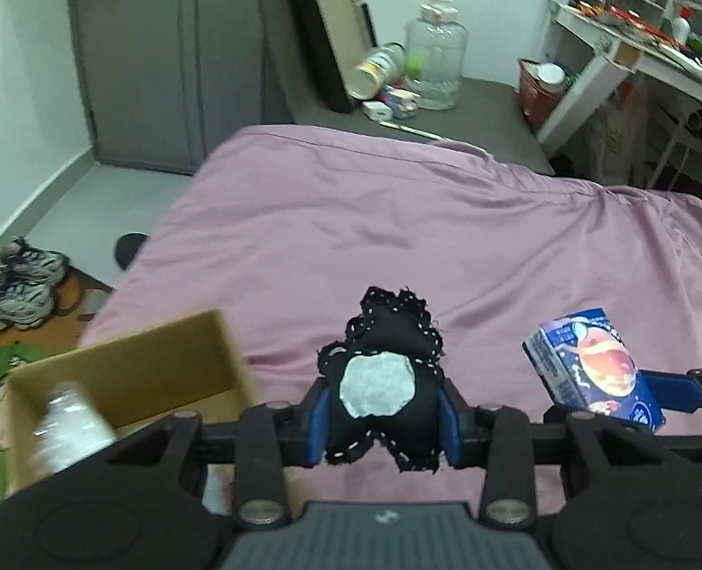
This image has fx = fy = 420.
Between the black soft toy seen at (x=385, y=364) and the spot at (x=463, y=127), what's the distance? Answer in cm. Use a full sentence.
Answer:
The black soft toy seen at (x=385, y=364) and the spot at (x=463, y=127) are 69.1 centimeters apart.
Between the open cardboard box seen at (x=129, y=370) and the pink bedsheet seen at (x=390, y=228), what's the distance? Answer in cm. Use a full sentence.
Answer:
The open cardboard box seen at (x=129, y=370) and the pink bedsheet seen at (x=390, y=228) are 29.4 centimeters apart.
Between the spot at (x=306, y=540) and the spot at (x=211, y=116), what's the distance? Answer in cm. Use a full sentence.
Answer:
The spot at (x=306, y=540) and the spot at (x=211, y=116) are 133.3 centimeters apart.
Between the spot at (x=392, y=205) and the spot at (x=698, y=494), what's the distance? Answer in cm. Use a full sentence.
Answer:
The spot at (x=392, y=205) and the spot at (x=698, y=494) are 43.4 centimeters apart.
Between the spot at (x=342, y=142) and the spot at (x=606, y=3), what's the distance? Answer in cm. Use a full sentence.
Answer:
The spot at (x=342, y=142) and the spot at (x=606, y=3) are 65.3 centimeters apart.
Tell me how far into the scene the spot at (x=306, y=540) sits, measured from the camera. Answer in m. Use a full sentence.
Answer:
The estimated depth of the spot at (x=306, y=540) from the camera is 0.054 meters.
